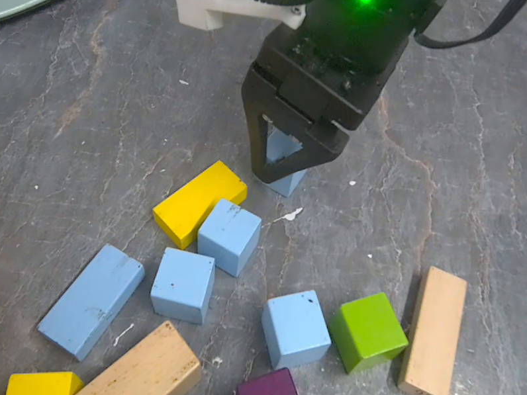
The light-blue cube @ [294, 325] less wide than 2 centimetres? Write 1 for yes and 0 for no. 0
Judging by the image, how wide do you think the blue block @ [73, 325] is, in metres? 0.032 metres.
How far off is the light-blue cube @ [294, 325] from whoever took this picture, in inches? 9.6 inches.
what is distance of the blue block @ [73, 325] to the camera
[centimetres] 25.0 centimetres.
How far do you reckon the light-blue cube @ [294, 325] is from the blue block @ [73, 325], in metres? 0.123 metres.
